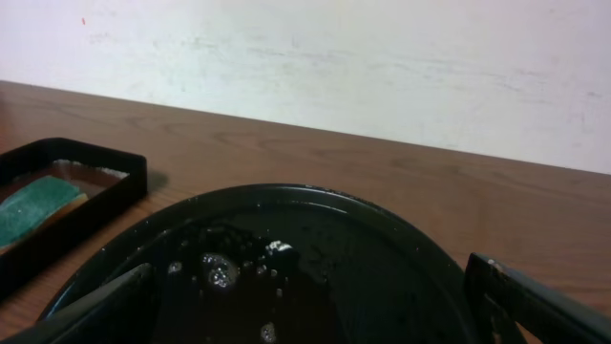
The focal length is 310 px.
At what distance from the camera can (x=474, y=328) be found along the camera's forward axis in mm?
260

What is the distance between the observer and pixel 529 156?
1.836ft

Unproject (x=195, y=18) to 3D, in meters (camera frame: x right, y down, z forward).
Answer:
(-0.208, -0.294, 0.596)

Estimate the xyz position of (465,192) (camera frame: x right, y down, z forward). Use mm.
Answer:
(245, 33, 464)

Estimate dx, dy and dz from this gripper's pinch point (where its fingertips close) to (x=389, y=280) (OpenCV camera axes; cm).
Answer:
(8.4, 7.2, 20.6)

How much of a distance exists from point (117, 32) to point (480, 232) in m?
0.77

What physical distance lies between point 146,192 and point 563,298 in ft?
1.41

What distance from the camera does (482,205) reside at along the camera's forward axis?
1.432ft

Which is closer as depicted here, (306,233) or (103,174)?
(306,233)

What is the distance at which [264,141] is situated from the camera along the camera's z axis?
0.57m

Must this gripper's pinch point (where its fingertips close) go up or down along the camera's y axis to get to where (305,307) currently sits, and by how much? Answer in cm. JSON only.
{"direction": "down", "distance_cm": 8.5}

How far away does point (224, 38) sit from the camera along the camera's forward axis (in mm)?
600

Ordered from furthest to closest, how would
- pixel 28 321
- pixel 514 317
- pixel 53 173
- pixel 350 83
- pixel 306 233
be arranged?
pixel 350 83
pixel 53 173
pixel 306 233
pixel 28 321
pixel 514 317

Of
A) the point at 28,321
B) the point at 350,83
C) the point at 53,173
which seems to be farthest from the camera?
the point at 350,83

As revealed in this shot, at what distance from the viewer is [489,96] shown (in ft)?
1.75

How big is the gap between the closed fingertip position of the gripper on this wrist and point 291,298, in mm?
200

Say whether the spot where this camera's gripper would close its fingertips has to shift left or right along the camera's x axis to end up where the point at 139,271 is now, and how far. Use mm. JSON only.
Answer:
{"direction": "left", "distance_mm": 46}

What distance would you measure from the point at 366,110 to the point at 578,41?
33.3cm

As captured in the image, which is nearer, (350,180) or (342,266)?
(342,266)

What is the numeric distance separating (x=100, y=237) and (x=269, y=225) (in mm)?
184

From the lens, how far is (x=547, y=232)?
0.39 m

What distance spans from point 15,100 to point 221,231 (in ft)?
2.17

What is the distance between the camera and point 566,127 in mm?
522

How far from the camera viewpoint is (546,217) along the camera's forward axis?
0.42 m

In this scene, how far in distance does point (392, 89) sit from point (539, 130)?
0.26 m

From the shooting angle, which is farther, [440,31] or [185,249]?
[440,31]

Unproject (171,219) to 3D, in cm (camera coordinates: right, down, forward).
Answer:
(-14.7, 5.4, 34.6)
